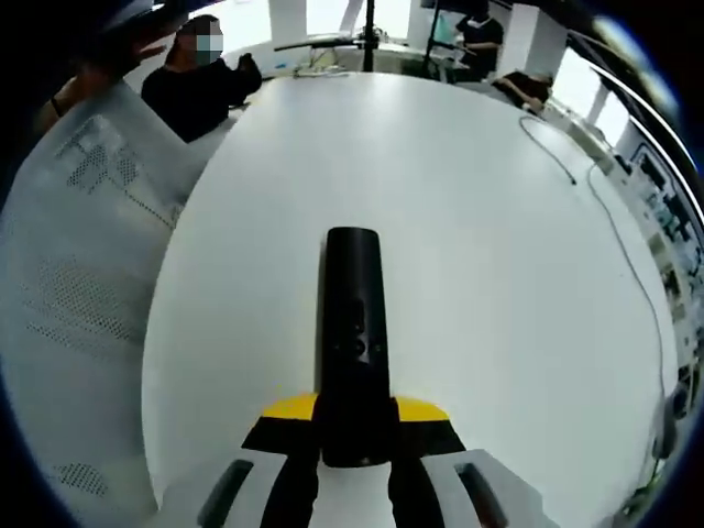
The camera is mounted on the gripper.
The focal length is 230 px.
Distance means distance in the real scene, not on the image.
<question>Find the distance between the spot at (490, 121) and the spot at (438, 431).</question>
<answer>Looks like 0.542 m.</answer>
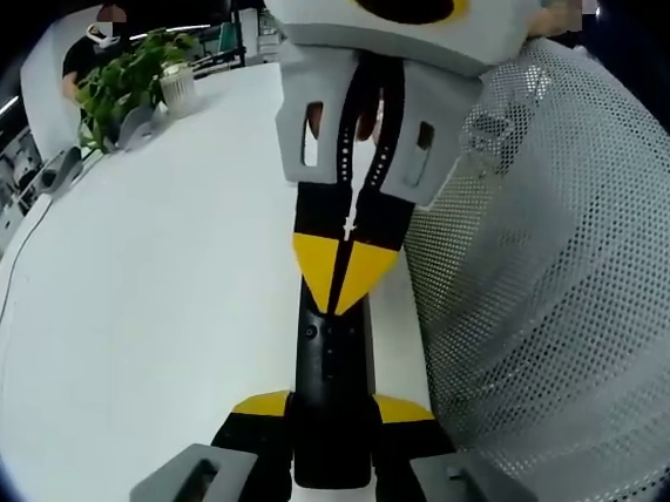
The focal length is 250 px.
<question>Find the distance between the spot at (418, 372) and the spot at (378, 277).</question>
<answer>Looks like 0.067 m.</answer>
